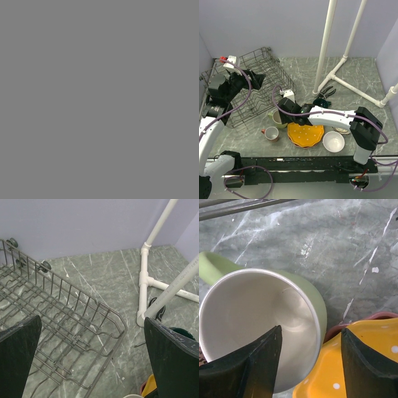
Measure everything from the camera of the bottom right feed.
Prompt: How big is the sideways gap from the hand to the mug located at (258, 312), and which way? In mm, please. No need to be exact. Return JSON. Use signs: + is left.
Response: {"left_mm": 50}

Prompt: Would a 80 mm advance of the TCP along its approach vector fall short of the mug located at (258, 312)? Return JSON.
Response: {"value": false}

